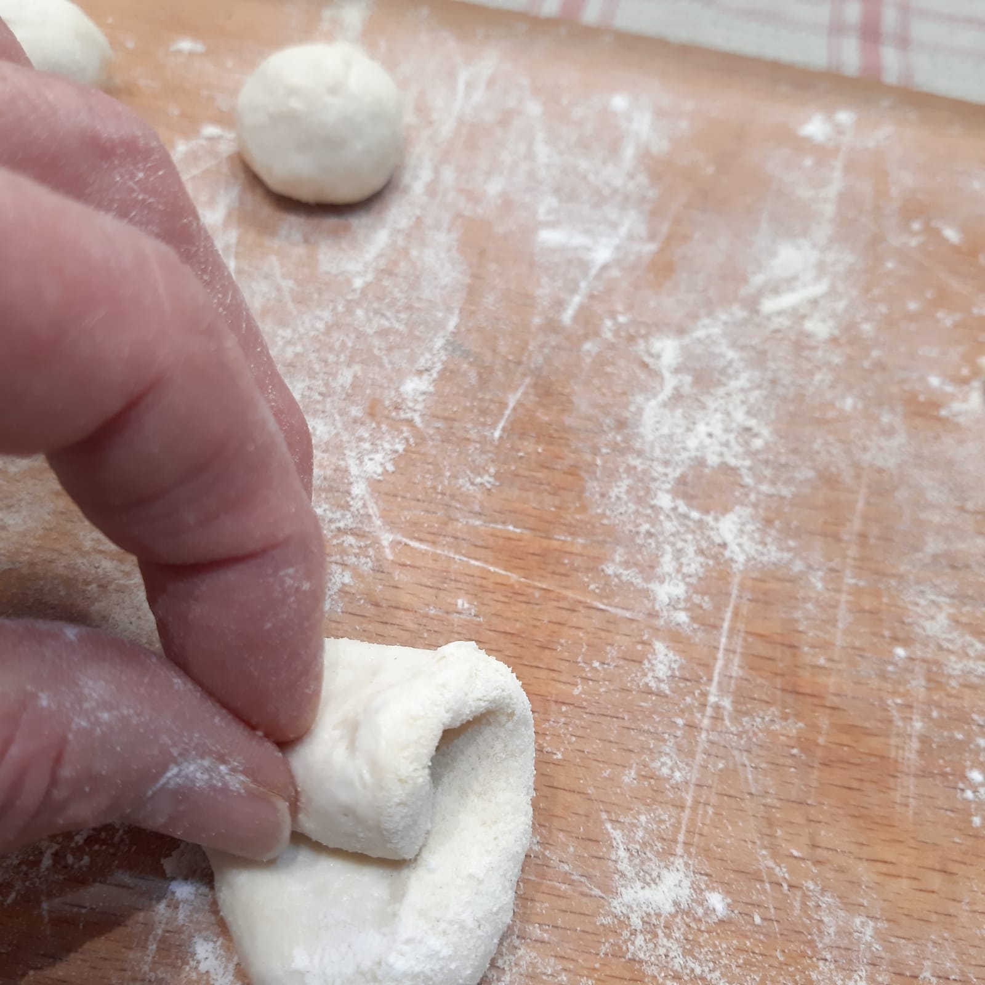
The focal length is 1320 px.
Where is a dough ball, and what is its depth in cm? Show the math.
Position in the image: (321, 123)
Endpoints: (242, 88), (398, 160)
Span in pixels = √((398 − 242)² + (160 − 88)²) = 172 px
Physical span ≈ 3.1 cm
Distance = focal length × physical span / span in pixels = 1320 × 3.1 / 172 = 23.8 cm
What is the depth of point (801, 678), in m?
0.21
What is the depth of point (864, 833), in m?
0.20
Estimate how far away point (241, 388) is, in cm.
14.6
